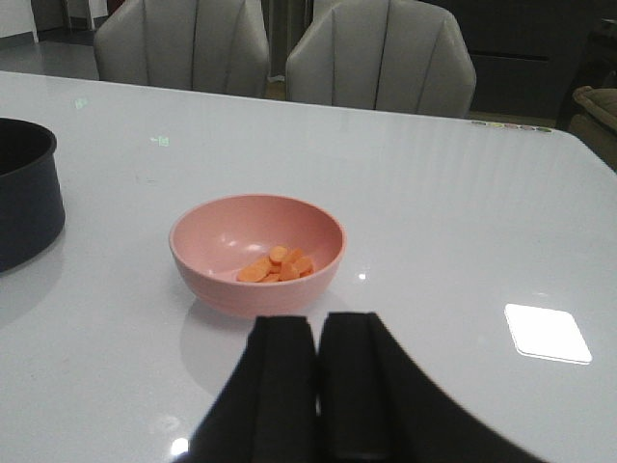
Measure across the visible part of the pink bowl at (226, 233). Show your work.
Actual size ≈ 12.9 cm
Opposite edges: (174, 259), (343, 251)
Size in pixels = √((343 - 174)² + (259 - 251)²) = 169 px
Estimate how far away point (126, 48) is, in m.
1.268
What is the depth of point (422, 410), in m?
0.078
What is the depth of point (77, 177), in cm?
55.7
